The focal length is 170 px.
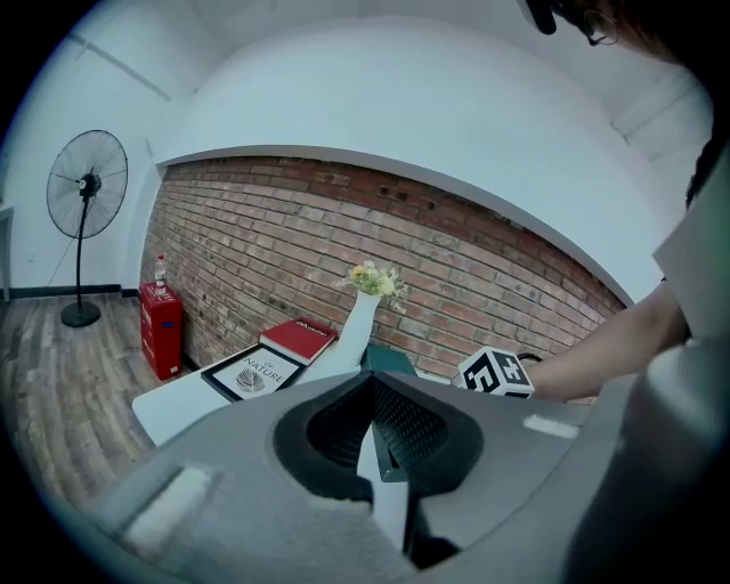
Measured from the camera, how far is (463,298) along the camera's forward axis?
60.0cm

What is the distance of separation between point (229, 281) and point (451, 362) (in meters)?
1.10

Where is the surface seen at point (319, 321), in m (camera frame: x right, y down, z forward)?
(-0.190, 0.134, 0.685)

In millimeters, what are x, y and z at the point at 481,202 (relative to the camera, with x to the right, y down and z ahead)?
(419, -313, 518)

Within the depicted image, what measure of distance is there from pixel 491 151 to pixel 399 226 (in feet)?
1.46

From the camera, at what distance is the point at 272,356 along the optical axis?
0.41 metres

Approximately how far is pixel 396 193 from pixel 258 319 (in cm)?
83.0

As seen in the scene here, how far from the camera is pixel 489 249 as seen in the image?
0.58 meters

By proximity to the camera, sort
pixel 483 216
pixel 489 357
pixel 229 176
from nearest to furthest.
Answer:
pixel 489 357
pixel 483 216
pixel 229 176

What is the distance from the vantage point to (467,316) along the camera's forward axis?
23.58 inches

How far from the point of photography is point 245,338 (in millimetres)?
753

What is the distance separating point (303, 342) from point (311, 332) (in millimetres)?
85

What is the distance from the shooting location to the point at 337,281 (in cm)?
67.0

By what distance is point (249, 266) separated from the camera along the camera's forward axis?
735 millimetres

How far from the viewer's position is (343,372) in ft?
1.56

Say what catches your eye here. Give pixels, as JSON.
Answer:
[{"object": "standing fan", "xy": [88, 188]}, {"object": "red canister", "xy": [161, 324]}]

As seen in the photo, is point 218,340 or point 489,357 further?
point 218,340
